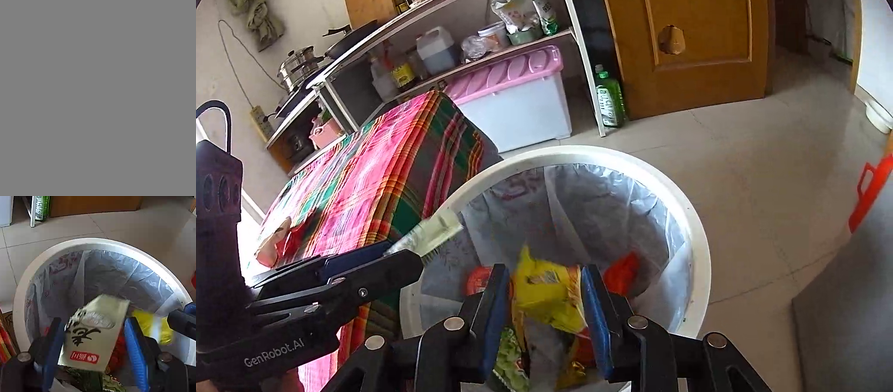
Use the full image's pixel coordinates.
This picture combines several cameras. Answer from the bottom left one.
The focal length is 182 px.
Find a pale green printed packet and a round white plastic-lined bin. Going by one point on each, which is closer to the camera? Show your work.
Pale green printed packet: at (93, 332), depth ≈ 11.5 cm
Round white plastic-lined bin: at (25, 290), depth ≈ 18.4 cm
Comparison: 11.5 < 18.4
Closer: pale green printed packet
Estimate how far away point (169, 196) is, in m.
2.199
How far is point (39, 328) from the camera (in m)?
0.237
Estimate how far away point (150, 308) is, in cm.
30.0
